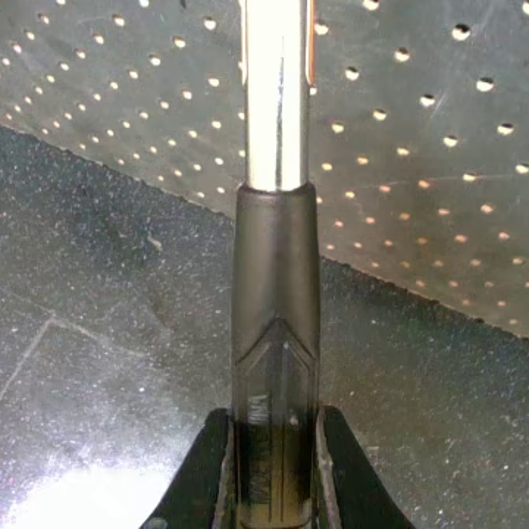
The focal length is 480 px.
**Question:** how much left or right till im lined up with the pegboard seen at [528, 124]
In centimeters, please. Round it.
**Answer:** 8 centimeters to the right.

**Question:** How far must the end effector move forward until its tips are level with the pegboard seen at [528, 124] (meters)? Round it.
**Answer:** 0.08 meters.

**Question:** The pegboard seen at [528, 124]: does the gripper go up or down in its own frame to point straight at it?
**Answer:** Up.

